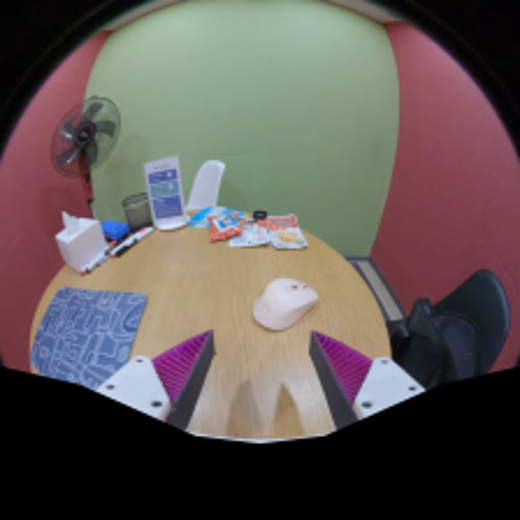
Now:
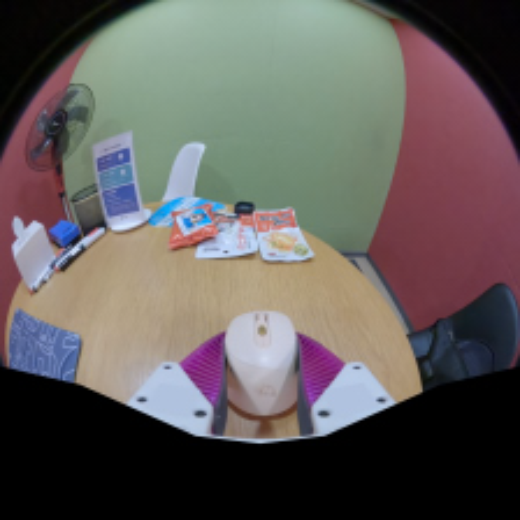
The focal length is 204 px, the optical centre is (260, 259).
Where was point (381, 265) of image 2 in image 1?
[382, 267]
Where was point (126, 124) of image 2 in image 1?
[149, 140]
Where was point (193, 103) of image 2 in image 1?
[210, 124]
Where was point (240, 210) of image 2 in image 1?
[257, 216]
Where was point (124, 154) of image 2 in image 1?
[172, 173]
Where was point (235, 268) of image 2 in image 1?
[256, 252]
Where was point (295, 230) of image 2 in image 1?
[296, 230]
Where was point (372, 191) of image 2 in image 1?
[371, 199]
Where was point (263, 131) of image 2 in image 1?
[272, 149]
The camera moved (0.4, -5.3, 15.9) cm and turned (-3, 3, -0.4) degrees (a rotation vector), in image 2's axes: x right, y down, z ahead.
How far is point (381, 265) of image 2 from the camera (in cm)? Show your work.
In image 1: (382, 267)
Lens distortion: too large to triangulate
Depth by eye: about 135.2 cm
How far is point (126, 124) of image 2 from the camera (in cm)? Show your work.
In image 1: (149, 140)
Lens distortion: too large to triangulate
Depth by eye: about 75.0 cm
